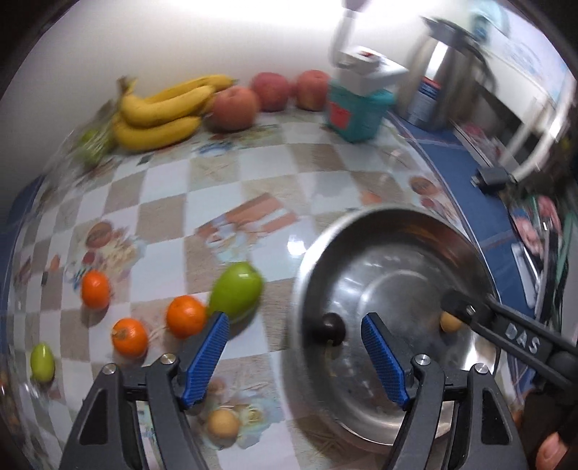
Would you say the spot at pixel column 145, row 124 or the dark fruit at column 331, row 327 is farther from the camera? The spot at pixel column 145, row 124 is farther.
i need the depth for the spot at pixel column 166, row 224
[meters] The depth is 0.216 metres.
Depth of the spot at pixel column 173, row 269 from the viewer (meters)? Its depth is about 0.196 metres.
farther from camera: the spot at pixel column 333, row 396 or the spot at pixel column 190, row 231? The spot at pixel column 190, row 231, I'd say.
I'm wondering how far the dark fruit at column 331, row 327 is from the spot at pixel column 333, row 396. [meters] Just about 0.058 metres.
